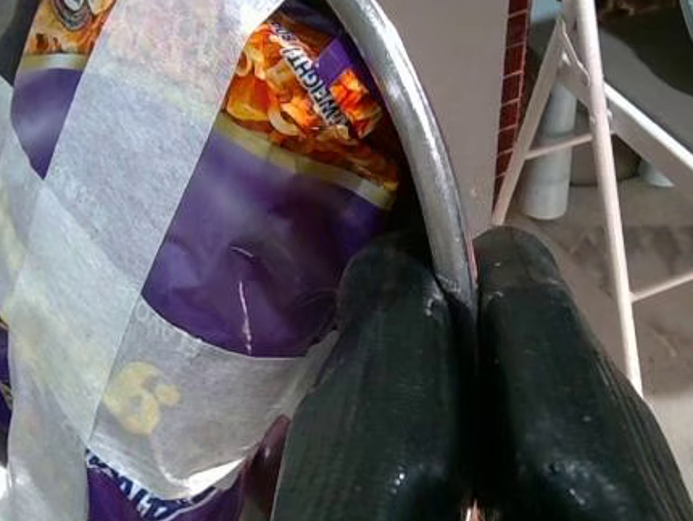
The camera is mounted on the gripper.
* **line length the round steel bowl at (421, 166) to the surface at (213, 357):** 2.0 inches.
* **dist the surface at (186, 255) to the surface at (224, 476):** 1.8 inches.
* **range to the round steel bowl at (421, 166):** 3.5 inches.
